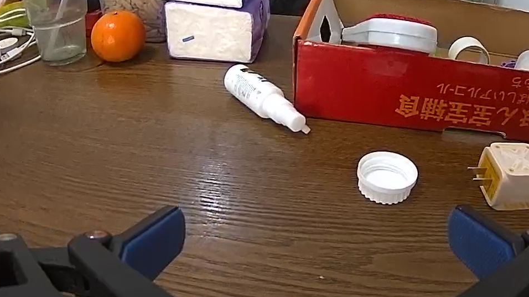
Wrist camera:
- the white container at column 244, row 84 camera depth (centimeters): 36
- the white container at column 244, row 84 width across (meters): 0.03
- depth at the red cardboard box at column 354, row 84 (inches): 13
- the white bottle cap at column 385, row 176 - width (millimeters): 41
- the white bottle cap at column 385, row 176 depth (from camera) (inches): 11
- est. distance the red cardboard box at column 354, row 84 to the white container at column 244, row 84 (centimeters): 10
